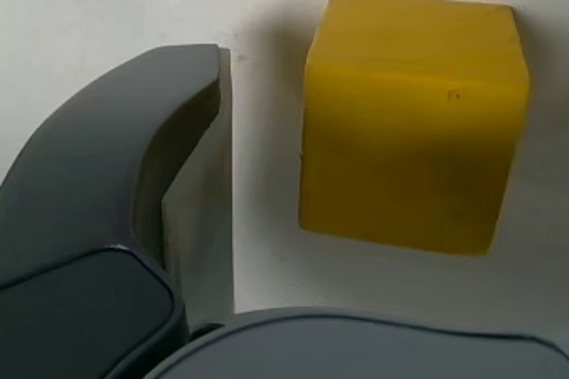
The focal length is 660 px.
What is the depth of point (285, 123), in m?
0.169
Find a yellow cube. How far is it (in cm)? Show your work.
Location: (411, 122)
Endpoints: (303, 116), (522, 133)
Size in pixels = √((522 - 303)² + (133 - 116)²) = 220 px
Physical size ≈ 3.6 cm
Depth = focal length · physical size / size in pixels = 660 · 3.6 / 220 = 10.8 cm
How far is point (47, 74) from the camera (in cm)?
18.2
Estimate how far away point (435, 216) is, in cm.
12.0
